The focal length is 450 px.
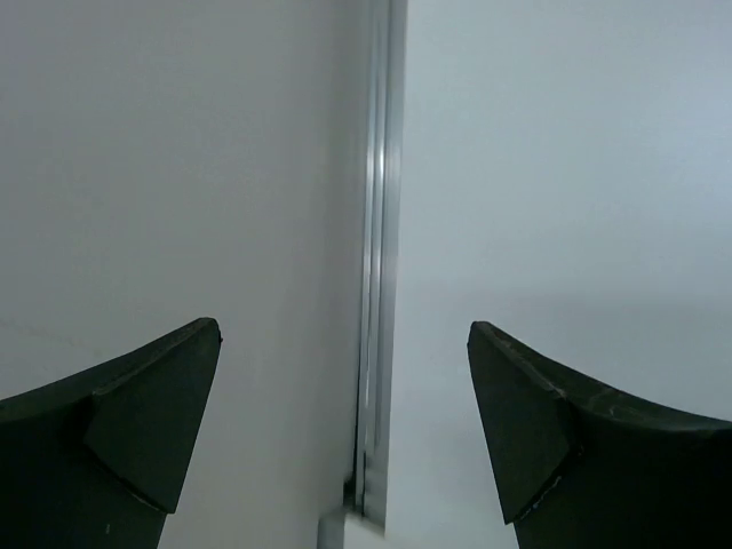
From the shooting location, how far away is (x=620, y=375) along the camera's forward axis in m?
0.325

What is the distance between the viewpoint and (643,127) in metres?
0.312

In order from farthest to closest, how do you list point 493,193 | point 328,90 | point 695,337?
point 328,90 → point 493,193 → point 695,337

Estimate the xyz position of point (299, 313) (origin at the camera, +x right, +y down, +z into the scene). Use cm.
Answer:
(-6.2, 3.8, 48.3)

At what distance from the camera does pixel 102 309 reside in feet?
1.102

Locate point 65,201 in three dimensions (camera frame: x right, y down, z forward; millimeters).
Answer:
(-205, -54, 312)

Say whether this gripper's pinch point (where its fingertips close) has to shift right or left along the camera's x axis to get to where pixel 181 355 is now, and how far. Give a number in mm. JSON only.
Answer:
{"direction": "left", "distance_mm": 42}

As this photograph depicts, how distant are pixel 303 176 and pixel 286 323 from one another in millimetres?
154

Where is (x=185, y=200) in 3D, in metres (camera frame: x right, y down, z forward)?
(-0.145, -0.066, 0.377)

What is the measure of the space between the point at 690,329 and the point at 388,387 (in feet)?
0.922

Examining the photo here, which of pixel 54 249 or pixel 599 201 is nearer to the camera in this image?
pixel 54 249

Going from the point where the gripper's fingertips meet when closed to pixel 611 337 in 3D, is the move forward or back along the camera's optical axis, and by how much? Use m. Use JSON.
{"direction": "forward", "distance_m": 0.179}

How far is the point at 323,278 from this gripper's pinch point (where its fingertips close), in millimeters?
355

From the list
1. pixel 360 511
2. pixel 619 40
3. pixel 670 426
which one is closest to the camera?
pixel 670 426

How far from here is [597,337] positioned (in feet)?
1.097

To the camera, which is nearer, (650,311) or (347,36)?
(650,311)

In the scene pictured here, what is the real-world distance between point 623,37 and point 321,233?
0.315 m

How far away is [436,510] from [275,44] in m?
0.477

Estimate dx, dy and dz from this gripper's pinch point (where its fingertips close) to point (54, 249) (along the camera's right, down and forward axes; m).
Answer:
(-0.206, -0.037, 0.160)

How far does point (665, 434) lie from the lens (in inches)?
2.06

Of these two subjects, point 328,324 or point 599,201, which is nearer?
point 599,201

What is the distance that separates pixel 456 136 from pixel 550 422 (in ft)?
1.207

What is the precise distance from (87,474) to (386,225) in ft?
1.375

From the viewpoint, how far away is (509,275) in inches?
14.97

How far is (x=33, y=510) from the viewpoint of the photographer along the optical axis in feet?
0.228

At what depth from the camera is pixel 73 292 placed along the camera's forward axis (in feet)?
1.053

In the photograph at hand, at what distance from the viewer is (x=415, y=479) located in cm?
44.9
